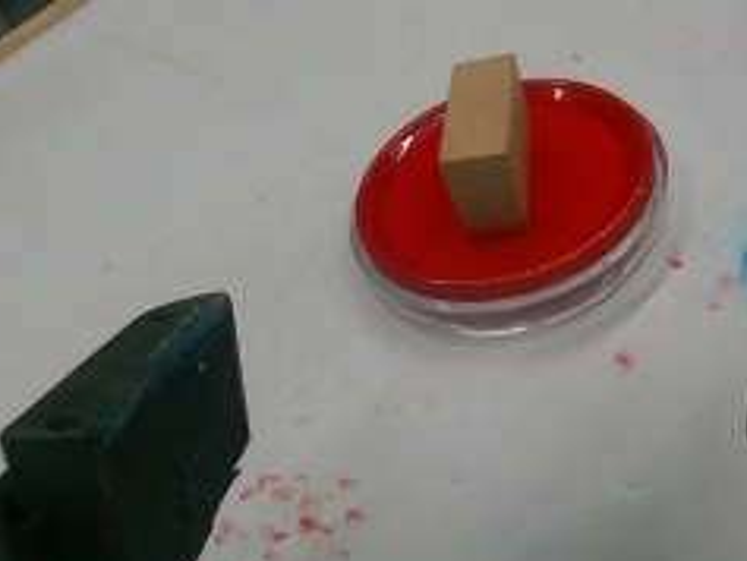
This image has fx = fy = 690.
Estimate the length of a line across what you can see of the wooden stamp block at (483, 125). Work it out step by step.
True size ≈ 4.1 cm
Edge pixels: (483, 58), (483, 234)
Apparent size = 234 − 58 = 176 px
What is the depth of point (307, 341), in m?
0.177
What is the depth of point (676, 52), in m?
0.203
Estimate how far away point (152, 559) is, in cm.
7.5
